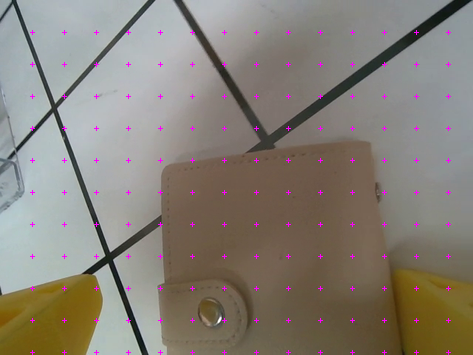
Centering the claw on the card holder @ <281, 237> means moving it 1.2 centimetres right and 1.7 centimetres up.
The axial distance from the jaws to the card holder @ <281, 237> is 0.5 centimetres.
